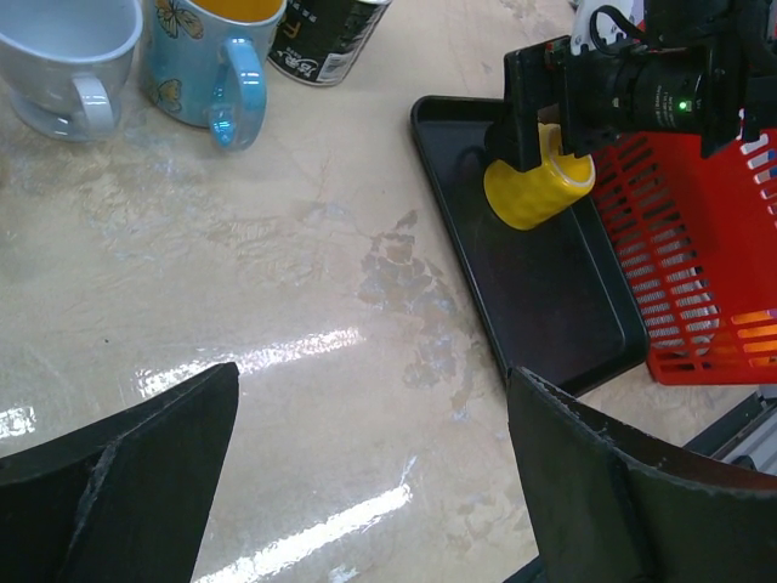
Looking down the gripper's axis, the fingertips are behind the pale blue mug seen at [203, 60] by 24.3 cm.
The side offset from the fingertips to the pale blue mug seen at [203, 60] works out to 11.8 cm to the left.
To line up with the black can seen at [322, 37], the gripper must shift left.
To be level with the black can seen at [322, 37], the gripper must still advance 34.6 cm.
